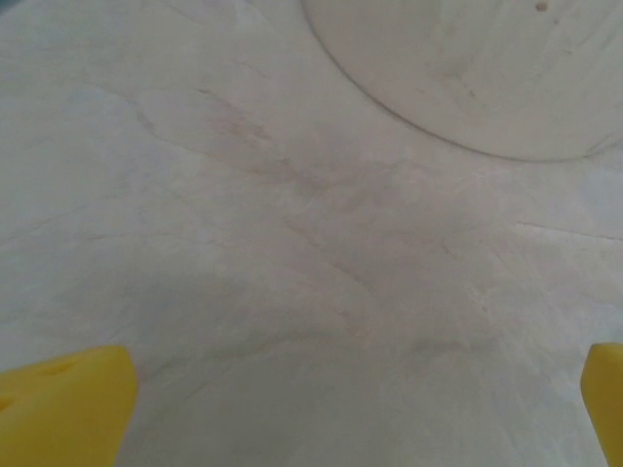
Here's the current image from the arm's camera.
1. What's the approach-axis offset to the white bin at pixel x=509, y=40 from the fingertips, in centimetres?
9.7
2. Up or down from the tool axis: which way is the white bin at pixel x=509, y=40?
up
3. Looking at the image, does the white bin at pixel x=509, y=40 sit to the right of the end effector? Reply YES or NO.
YES
